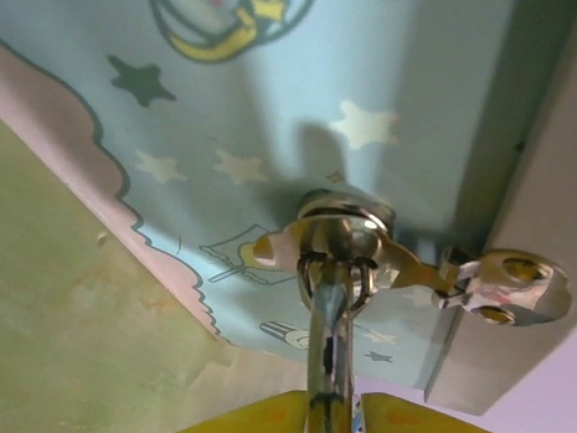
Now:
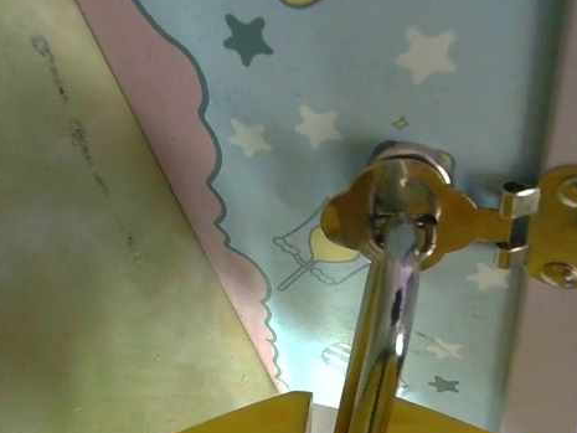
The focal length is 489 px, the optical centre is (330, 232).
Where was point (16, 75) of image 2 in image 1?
out of view
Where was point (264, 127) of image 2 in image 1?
moved
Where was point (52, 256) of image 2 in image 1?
out of view
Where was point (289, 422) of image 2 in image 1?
on the gripper
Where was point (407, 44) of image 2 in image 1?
moved
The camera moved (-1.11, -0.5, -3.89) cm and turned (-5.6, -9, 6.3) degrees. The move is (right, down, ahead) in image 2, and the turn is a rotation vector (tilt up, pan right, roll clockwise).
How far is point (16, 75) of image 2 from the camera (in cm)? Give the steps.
In image 1: out of view, so can't triangulate
Depth by eye ≈ 5.8 cm
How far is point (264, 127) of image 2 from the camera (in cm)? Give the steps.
In image 1: it moved, so can't triangulate
Depth by eye ≈ 7.2 cm
